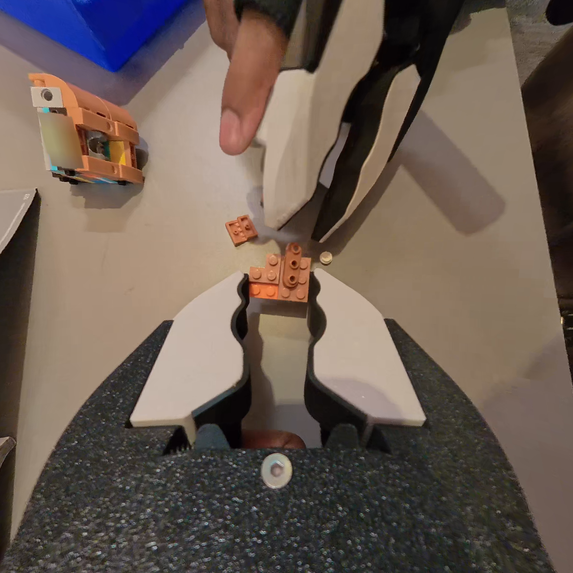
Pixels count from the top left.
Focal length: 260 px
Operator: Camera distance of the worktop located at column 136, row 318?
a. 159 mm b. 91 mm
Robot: a
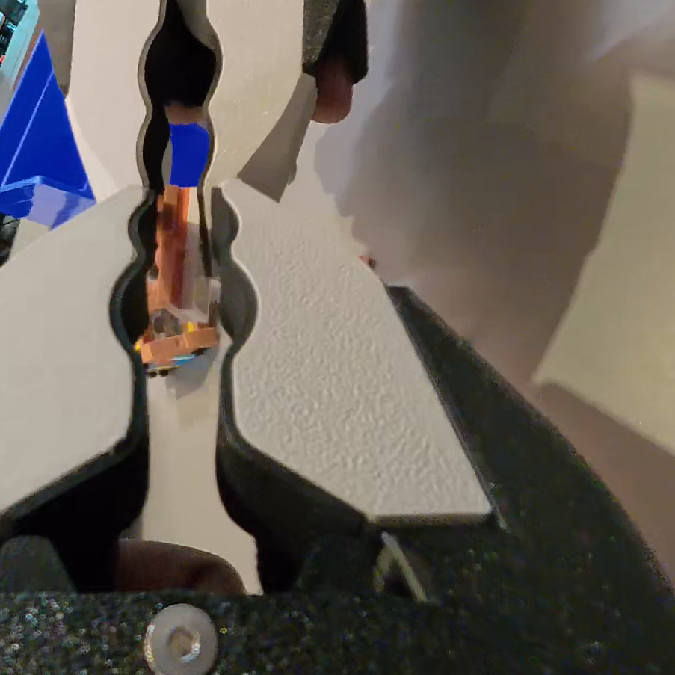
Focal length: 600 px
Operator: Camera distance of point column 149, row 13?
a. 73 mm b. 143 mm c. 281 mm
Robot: b
